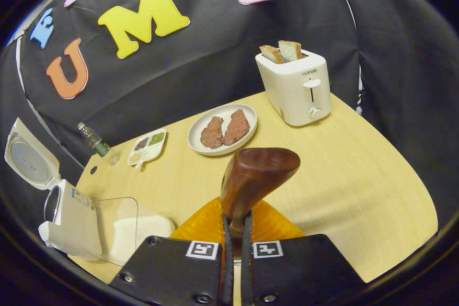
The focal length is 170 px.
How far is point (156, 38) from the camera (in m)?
0.528
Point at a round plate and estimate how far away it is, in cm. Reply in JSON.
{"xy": [225, 110], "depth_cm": 52.7}
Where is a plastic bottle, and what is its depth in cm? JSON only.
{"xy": [95, 141], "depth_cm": 46.1}
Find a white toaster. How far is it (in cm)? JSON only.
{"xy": [295, 80], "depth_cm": 28.8}
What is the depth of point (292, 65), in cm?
29.1
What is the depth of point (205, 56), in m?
0.598
